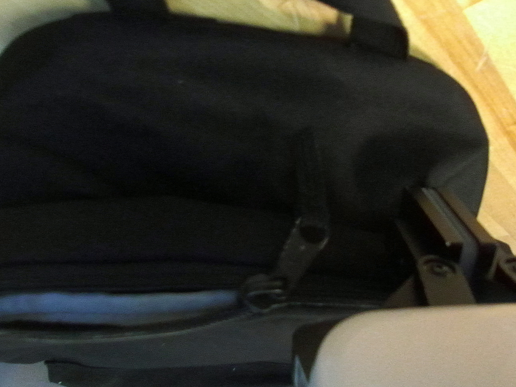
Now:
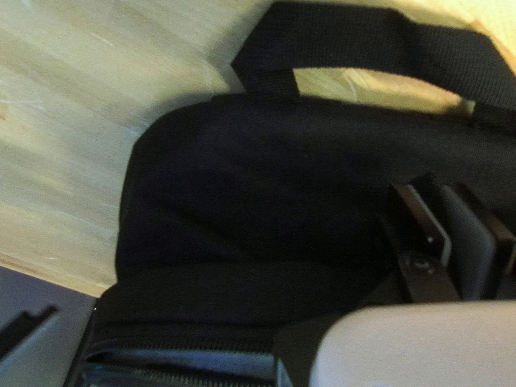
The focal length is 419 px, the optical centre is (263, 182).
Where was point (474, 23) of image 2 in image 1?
out of view
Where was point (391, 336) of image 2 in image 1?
on the gripper
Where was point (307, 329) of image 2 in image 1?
on the gripper
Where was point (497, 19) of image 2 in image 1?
out of view
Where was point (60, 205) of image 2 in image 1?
out of view
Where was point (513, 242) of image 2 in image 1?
on the gripper
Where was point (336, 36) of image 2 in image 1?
out of view
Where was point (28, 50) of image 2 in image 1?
out of view
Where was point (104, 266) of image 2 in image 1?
out of view
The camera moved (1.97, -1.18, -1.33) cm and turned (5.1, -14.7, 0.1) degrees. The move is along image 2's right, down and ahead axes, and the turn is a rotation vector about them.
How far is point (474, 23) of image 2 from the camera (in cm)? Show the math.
Same point in image 1: out of view, so can't triangulate
Depth by eye ≈ 15.3 cm
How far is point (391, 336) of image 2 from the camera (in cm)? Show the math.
Same point in image 1: it moves with the camera, so can't triangulate
Depth by eye ≈ 7.4 cm
